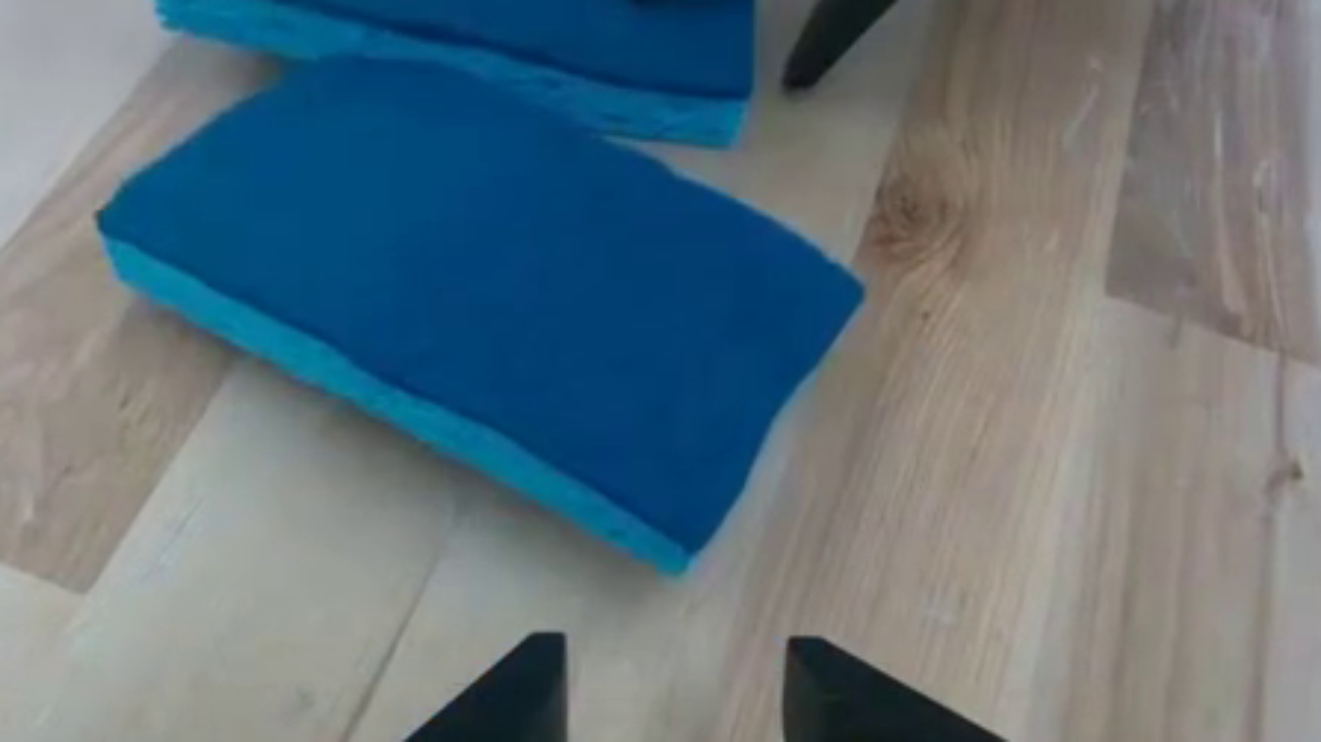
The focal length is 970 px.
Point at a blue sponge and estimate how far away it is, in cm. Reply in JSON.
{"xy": [562, 311], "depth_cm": 14.1}
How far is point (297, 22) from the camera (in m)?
0.161
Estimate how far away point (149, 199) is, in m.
0.142
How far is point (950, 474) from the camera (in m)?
0.152
